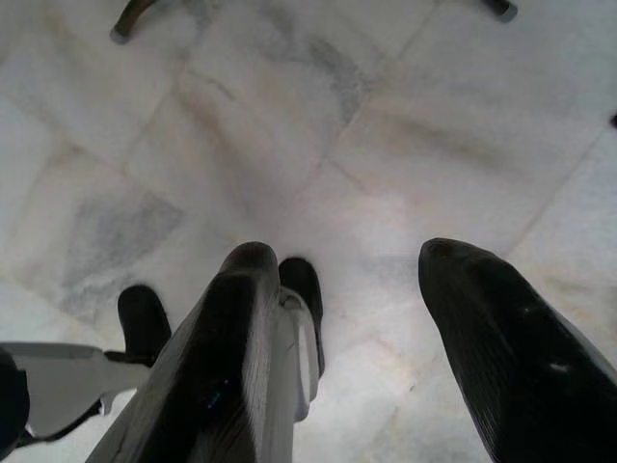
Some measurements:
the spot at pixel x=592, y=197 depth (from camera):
602mm
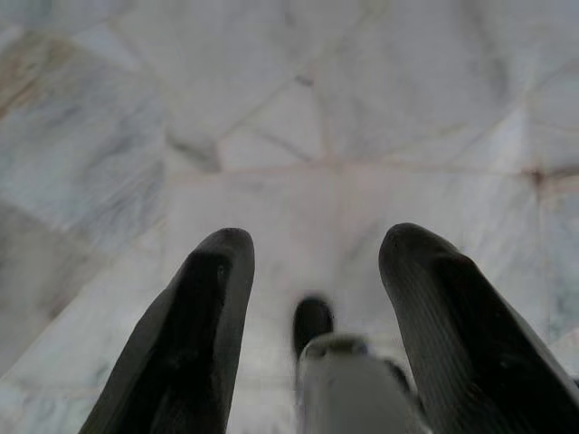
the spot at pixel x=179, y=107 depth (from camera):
723mm
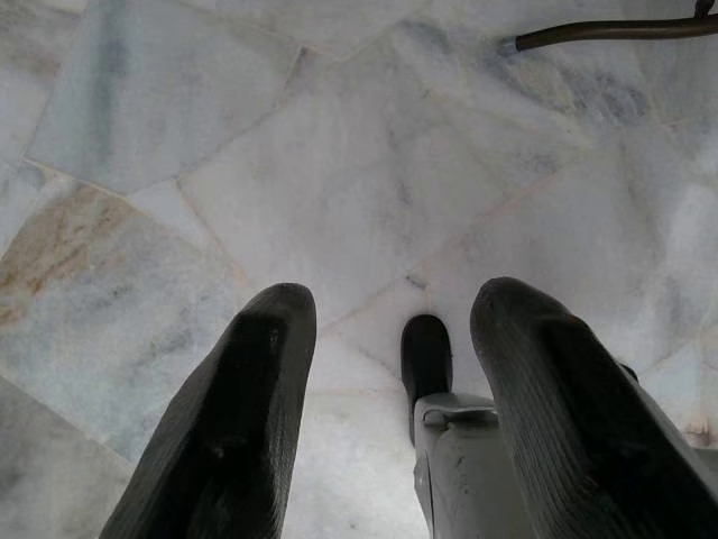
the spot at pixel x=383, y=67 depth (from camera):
703mm
